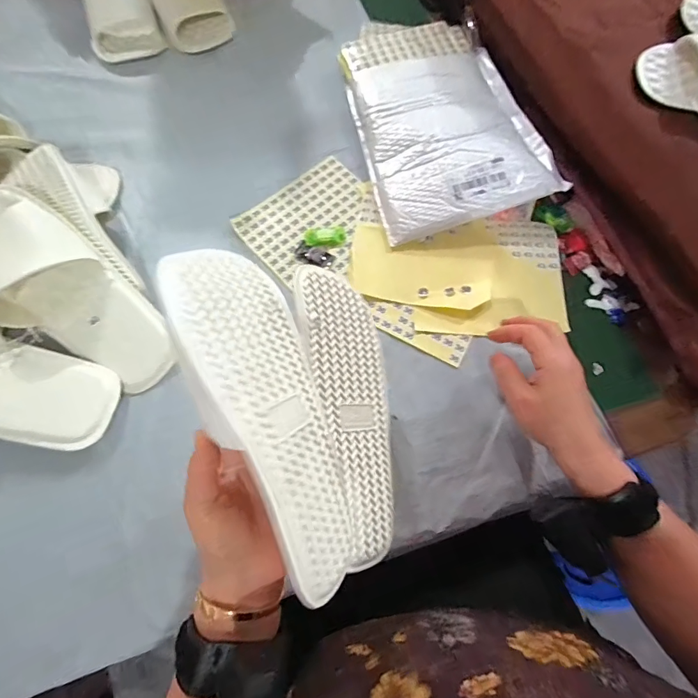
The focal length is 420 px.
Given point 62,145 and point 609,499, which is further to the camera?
point 62,145

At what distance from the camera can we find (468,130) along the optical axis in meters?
0.524

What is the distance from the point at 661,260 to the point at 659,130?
14.8 centimetres

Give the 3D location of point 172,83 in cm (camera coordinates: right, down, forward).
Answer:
(-25.3, -38.2, 60.2)

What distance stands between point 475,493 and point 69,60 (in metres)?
0.808

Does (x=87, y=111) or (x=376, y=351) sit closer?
(x=376, y=351)

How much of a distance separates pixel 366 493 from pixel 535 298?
12.03 inches

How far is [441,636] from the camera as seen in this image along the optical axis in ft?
1.090

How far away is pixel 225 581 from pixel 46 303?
35.7 centimetres

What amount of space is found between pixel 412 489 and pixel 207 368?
26.5 centimetres

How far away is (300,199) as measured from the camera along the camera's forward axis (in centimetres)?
53.4

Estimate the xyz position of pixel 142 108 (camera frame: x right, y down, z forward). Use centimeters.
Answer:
(-29.0, -33.7, 58.7)

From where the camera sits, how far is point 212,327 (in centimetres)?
24.3

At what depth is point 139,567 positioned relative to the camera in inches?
15.67

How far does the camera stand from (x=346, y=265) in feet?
1.639

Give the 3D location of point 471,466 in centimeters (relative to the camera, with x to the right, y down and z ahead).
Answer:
(12.4, 11.9, 42.3)

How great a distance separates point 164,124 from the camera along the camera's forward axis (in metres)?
0.575

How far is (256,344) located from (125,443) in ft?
0.826

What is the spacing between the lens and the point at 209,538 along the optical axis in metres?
0.277

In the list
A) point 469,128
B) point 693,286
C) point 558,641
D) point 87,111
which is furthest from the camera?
point 87,111

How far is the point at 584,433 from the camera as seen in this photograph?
35.2 cm

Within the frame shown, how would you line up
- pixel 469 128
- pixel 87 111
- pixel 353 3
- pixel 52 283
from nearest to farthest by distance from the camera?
pixel 52 283
pixel 469 128
pixel 87 111
pixel 353 3
